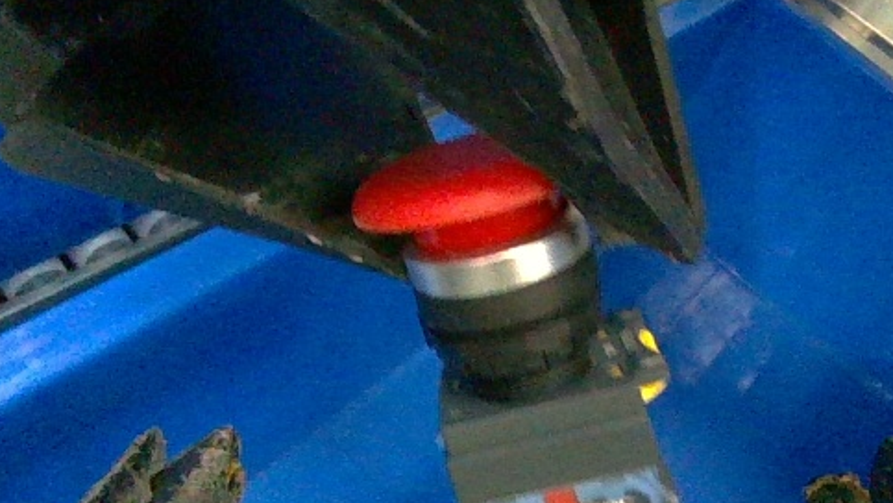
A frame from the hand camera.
Prompt: In which lateral direction, left or right, does the red button seen at (457,200) sit relative to the gripper?
1. left
2. right
Response: 1

Prompt: Based on the hand-eye camera, up or down to aim at the red button seen at (457,200)?
1. up
2. down
Response: 1

